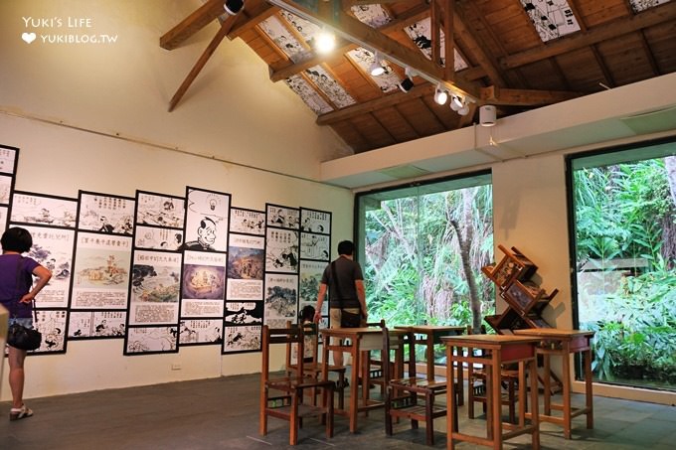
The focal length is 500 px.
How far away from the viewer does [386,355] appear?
403cm

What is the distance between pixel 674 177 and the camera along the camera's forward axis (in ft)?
17.6

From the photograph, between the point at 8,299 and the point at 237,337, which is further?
the point at 237,337

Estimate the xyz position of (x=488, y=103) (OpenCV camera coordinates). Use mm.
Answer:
(1799, -1449, 5949)

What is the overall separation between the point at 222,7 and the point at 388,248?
426 cm

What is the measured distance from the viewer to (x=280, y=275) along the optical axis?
715 centimetres

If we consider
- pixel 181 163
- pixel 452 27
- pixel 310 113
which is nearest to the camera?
pixel 452 27

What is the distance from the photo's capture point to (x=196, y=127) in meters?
6.45

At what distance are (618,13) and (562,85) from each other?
3.63 feet

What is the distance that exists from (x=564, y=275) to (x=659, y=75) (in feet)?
7.77

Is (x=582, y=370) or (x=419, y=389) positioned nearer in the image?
(x=419, y=389)

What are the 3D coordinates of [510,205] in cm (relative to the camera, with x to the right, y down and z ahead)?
(223, -26, 644)

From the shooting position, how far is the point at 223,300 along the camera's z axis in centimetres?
646

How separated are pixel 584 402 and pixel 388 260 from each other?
142 inches

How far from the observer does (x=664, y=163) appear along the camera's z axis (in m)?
5.46

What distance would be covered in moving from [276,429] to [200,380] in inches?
96.5

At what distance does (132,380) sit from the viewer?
5.57 m

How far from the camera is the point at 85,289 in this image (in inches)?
209

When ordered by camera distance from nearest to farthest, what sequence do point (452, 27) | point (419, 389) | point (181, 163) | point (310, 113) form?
1. point (419, 389)
2. point (452, 27)
3. point (181, 163)
4. point (310, 113)

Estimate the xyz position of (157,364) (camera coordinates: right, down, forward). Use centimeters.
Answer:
(-209, 161, 578)

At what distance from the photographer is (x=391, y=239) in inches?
314

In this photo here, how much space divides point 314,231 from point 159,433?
173 inches

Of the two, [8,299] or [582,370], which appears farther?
[582,370]
